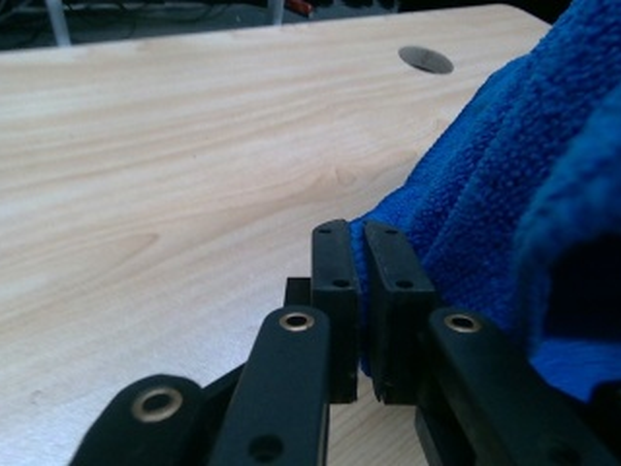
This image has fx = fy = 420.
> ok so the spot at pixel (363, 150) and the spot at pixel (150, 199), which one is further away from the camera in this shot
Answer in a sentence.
The spot at pixel (363, 150) is further away.
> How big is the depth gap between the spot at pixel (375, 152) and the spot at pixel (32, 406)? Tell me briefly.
12.5 centimeters behind.
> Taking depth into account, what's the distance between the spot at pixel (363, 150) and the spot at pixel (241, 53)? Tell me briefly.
12.8 centimeters or so.
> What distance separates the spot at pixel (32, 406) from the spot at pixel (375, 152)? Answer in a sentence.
My estimate is 20.6 centimeters.
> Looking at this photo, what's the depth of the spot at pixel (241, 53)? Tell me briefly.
30.9 centimeters from the camera.
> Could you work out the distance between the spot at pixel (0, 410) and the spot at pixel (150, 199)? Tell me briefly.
10.1 centimeters or so.
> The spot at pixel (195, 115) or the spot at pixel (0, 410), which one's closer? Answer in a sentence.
I'd say the spot at pixel (0, 410).
